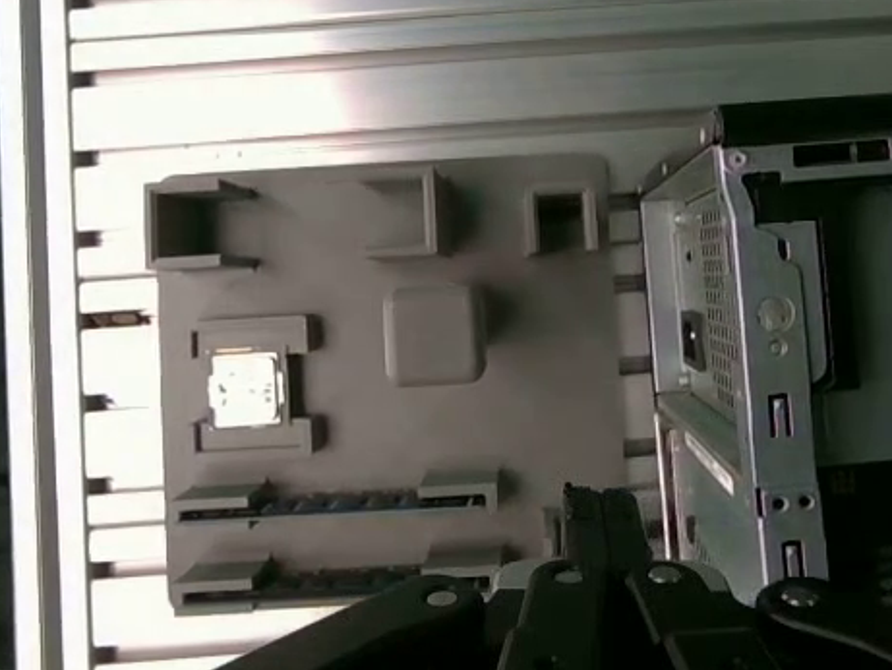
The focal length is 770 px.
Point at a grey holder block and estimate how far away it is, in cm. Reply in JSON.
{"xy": [184, 206], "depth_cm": 35.2}
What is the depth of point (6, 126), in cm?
37.4
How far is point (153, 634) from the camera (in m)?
0.36
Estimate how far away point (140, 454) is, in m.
0.37
